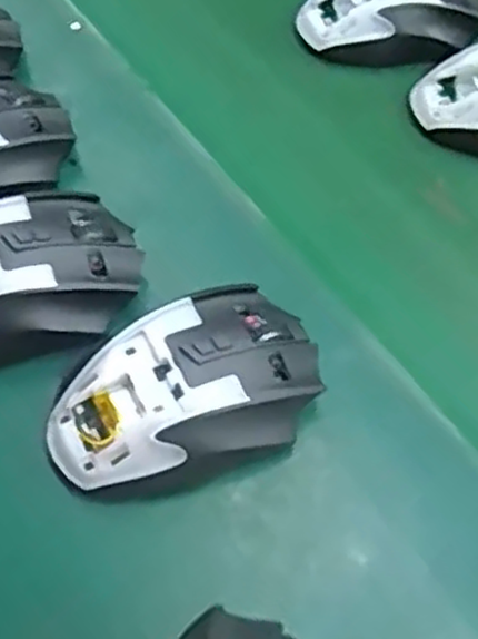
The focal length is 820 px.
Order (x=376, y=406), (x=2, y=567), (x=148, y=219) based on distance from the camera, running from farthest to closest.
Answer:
(x=148, y=219)
(x=376, y=406)
(x=2, y=567)

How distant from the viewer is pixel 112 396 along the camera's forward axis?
33.9cm

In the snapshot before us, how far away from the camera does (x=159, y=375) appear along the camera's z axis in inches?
13.19

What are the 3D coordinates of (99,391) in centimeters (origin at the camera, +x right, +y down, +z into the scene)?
(-5.7, 2.9, 33.9)

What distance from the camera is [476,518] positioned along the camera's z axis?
0.35 m

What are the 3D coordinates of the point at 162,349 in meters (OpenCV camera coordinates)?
(-0.031, 0.012, 0.338)

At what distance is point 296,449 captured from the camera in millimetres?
355

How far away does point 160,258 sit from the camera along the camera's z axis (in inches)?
16.63

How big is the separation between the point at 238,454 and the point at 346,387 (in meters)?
0.06

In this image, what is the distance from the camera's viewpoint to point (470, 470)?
356 millimetres

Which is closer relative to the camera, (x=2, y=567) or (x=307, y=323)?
(x=2, y=567)

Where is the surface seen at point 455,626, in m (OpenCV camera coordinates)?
(0.081, 0.115, 0.329)

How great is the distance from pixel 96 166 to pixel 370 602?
25.4 cm

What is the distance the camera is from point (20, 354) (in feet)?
1.20

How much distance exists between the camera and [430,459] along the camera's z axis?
0.36m

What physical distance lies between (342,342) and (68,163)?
0.17m

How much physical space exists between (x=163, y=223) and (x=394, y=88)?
0.16 metres

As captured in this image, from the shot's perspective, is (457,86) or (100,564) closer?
(100,564)

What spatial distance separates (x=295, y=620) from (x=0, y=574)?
0.379 ft

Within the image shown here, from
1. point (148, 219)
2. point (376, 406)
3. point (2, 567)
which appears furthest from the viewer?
point (148, 219)

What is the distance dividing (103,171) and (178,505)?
0.19 meters

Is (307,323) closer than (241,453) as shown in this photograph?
No

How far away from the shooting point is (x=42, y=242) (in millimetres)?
358
